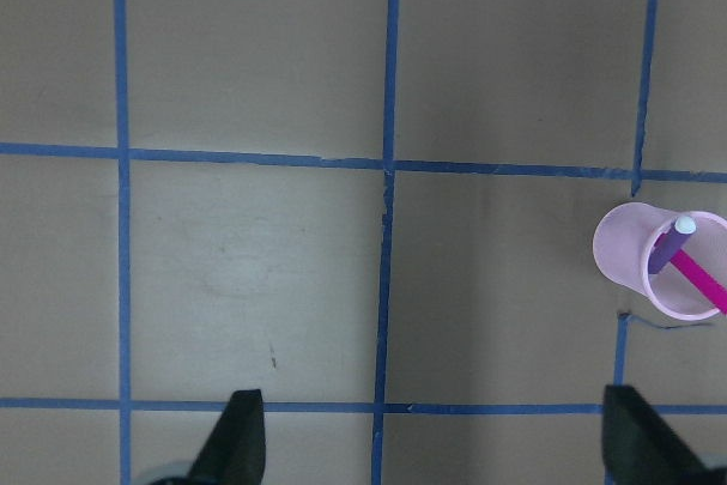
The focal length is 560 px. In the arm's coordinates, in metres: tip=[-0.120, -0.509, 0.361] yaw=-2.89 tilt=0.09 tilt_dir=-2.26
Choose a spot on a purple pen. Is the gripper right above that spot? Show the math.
Purple pen: at (685, 226)
Going straight down, the gripper lands at: (376, 236)
Offset right in the image ≈ 0.237 m
Offset up in the image ≈ 0.015 m
Image right, in the arm's axes = (cos(yaw), sin(yaw)) = (cos(-2.89), sin(-2.89)) = (-0.969, -0.249)
Image up, in the arm's axes = (-sin(yaw), cos(yaw)) = (0.249, -0.969)
Move = offset right × image right + offset up × image up = 0.237 × (-0.969, -0.249) + 0.015 × (0.249, -0.969) = (-0.226, -0.074) m
Goal = tip + move = (-0.120, -0.509) + (-0.226, -0.074) = (-0.346, -0.583) m
Distance to move = √((-0.226)² + (-0.074)²) = 0.238 m
Lined up (within 0.02 m)? 0.238 ≥ 0.02, so no
